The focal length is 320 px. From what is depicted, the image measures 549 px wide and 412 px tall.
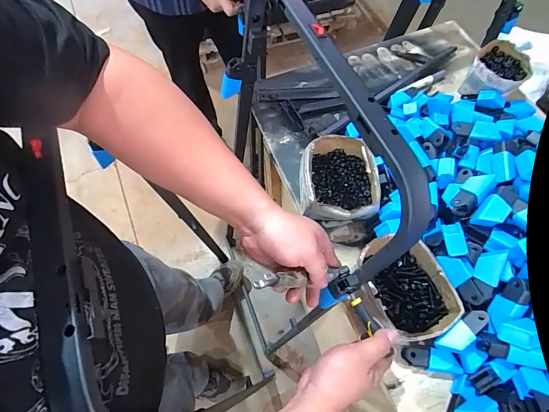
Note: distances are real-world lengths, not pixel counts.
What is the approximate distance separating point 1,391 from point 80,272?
91 mm

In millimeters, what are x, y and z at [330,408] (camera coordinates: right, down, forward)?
(61, 222, 353)

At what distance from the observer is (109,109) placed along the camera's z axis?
0.317m

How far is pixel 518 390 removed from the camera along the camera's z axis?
1.513 ft

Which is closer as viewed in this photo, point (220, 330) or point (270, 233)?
point (270, 233)

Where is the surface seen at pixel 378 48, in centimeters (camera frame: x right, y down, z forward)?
(28.0, -42.4, 87.2)

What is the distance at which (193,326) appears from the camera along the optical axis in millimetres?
1046

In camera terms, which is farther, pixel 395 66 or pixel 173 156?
pixel 395 66

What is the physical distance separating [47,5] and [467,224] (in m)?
0.623

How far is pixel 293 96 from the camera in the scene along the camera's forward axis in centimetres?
78.9

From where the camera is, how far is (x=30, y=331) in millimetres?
240

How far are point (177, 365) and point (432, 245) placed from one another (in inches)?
34.34

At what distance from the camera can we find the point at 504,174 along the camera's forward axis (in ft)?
1.829

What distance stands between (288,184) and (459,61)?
0.588 meters

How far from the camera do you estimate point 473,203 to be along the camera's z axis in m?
0.538

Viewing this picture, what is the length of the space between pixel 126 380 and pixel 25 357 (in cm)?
9.3

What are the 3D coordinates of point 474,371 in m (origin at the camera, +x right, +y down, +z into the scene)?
(0.305, 0.252, 0.492)

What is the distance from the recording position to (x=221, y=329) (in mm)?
1304

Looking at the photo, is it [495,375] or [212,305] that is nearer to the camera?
[495,375]

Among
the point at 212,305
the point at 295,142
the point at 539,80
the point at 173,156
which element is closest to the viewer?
the point at 173,156

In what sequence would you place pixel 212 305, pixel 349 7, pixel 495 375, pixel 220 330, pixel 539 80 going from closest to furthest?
pixel 495 375
pixel 212 305
pixel 220 330
pixel 539 80
pixel 349 7

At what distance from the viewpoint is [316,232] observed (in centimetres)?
38.2

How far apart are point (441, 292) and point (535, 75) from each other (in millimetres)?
1832
